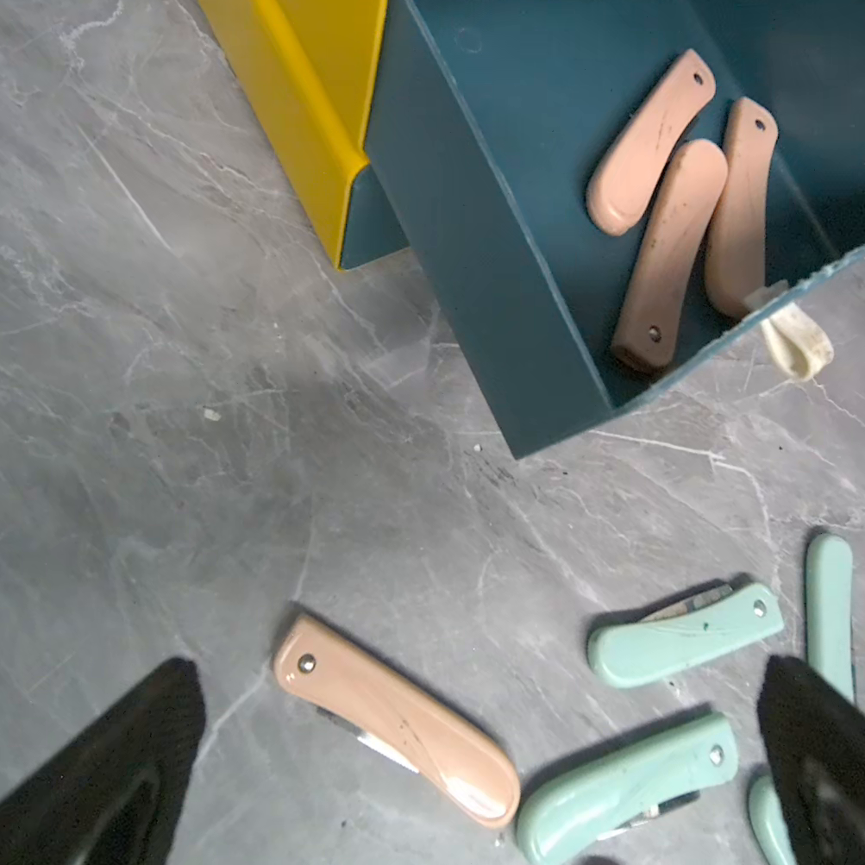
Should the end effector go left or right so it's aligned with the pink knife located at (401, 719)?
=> My answer: left.
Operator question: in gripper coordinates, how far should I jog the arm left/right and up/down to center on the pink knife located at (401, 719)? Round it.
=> Go 3 centimeters to the left and 11 centimeters down.
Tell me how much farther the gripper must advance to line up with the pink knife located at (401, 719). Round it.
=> I'd say 7 centimeters.
